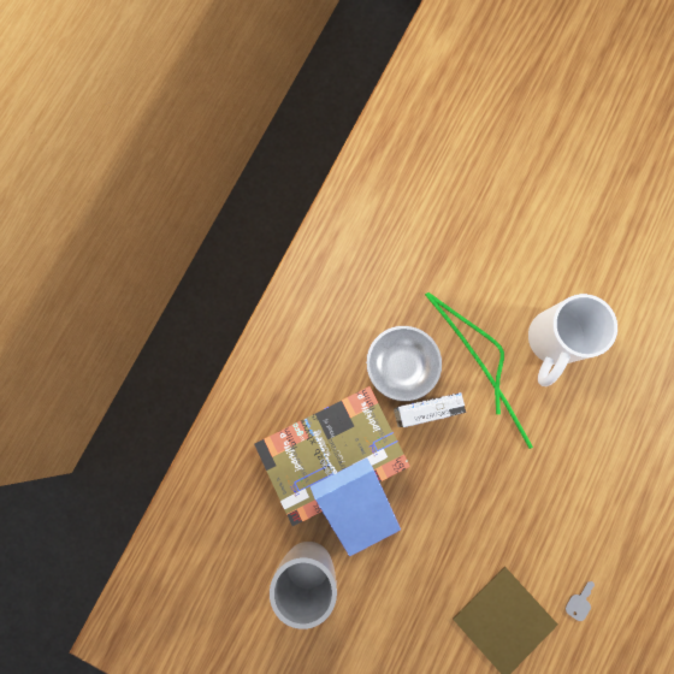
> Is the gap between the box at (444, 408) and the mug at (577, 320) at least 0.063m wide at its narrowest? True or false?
true
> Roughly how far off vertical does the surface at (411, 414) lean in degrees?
90
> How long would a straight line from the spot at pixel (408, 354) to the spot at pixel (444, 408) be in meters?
0.087
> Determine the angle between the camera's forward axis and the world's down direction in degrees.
9
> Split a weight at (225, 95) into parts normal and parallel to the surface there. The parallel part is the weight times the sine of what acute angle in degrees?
90
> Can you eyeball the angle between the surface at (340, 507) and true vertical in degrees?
44
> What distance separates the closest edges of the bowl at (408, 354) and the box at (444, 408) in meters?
0.004
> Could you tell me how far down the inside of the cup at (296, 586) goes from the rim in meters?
0.097
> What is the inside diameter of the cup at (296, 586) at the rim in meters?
0.054
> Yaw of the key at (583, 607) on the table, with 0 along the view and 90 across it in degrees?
33
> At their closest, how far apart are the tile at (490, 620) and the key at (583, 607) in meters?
0.016
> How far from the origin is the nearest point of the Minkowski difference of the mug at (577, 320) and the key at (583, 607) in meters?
0.222
